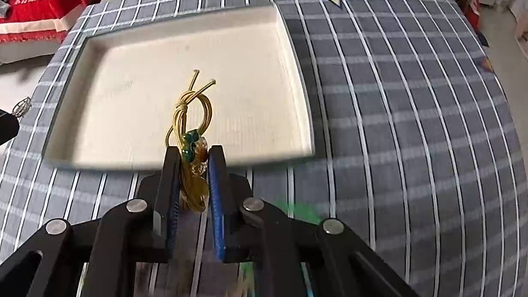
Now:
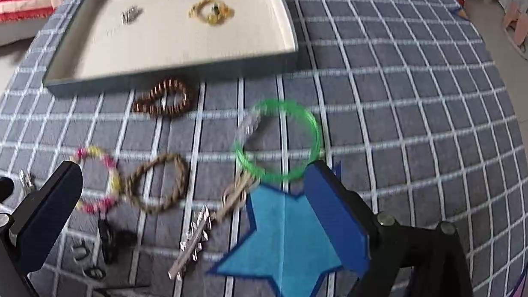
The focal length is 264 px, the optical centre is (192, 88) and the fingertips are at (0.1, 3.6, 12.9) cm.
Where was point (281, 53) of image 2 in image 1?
[295, 154]
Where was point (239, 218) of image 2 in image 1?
out of view
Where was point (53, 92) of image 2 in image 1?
[54, 165]
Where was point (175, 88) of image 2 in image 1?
[181, 177]
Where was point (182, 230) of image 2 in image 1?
out of view
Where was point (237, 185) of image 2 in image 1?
[239, 284]
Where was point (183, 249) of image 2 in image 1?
out of view
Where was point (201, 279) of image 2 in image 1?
out of view
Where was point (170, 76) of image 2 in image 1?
[175, 163]
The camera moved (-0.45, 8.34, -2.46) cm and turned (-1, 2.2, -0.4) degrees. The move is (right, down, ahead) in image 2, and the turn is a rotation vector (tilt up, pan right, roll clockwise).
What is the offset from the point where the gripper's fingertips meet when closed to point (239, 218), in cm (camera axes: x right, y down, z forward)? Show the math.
Same point in image 1: out of view, so can't triangulate
Estimated depth ≈ 18.7 cm
Right of the camera ≈ 3.8 cm
Down from the camera ≈ 10.2 cm
From the fingertips = (right, down, depth) − fingertips = (3.8, 10.2, 18.7) − (0.1, 3.6, 12.9) = (3.7, 6.6, 5.8) cm
Between the fingers? no
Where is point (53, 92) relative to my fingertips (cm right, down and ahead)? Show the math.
Same point in image 1: (54, 165)
Lens distortion: too large to triangulate
Estimated depth ≈ 29.4 cm
Right of the camera ≈ -17.1 cm
Down from the camera ≈ 0.5 cm
From the fingertips = (right, down, depth) − fingertips = (-17.1, 0.5, 29.4) − (0.1, 3.6, 12.9) = (-17.2, -3.1, 16.5) cm
Between the fingers? no
